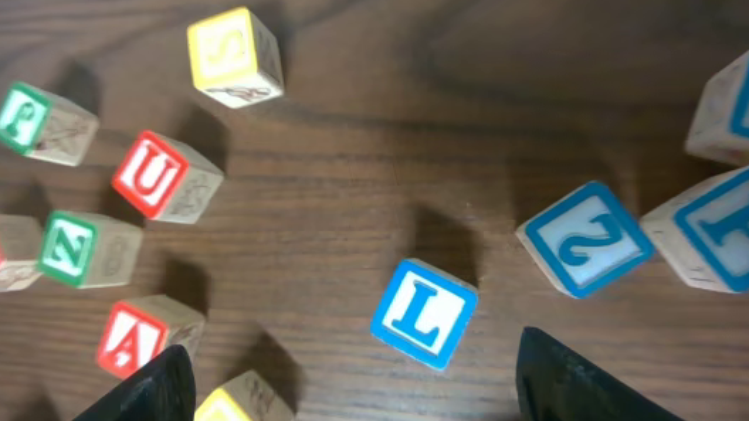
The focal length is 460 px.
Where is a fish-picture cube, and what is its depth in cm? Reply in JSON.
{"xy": [585, 241], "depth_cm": 15.1}
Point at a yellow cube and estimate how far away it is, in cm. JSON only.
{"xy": [244, 417], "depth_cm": 17.8}
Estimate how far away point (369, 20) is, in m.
0.211
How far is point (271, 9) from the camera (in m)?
0.226
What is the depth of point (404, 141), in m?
0.202
